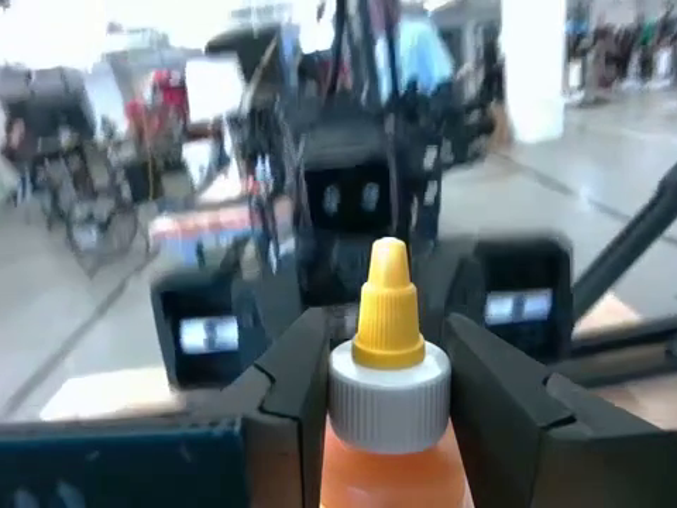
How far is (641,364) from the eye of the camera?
0.453 meters

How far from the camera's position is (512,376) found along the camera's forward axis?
0.238 feet

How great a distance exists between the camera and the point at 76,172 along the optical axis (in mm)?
4525

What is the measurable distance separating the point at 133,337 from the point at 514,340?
2.710 meters

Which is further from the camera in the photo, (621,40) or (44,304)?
(621,40)

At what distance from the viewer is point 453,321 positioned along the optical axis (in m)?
0.100

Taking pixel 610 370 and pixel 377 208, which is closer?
pixel 377 208

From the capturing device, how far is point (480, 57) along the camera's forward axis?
462.4 centimetres

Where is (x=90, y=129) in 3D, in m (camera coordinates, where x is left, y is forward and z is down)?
(2.425, 4.574, -1.226)

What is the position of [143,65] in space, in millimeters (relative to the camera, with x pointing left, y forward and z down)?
(1875, 4467, -1813)

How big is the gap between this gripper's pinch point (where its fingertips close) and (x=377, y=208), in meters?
0.115

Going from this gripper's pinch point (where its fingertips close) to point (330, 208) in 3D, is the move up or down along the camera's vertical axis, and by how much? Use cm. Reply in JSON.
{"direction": "up", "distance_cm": 4.1}

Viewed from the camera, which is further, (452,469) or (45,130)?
(45,130)

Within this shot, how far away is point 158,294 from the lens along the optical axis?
0.682 ft

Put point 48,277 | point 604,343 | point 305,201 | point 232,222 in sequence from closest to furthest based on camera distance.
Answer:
1. point 305,201
2. point 604,343
3. point 232,222
4. point 48,277

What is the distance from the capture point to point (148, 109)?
4.528 m

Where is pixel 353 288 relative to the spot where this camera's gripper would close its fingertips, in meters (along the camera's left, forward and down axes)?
(0.008, 0.103, -0.004)

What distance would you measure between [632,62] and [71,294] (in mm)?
5950

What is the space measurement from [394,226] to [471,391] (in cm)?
14.2

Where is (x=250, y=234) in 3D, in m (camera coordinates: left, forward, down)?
(0.273, 1.443, -0.059)

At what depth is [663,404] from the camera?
41.5 cm

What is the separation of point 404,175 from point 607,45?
5.967 meters

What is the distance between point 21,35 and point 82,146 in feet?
3.749

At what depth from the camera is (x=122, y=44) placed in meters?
4.438

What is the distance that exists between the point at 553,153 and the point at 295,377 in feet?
17.451

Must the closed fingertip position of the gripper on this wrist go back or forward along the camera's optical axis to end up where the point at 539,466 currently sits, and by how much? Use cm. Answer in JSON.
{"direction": "back", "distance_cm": 4.9}

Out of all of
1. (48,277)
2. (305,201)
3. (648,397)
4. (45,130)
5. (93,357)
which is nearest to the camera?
(305,201)
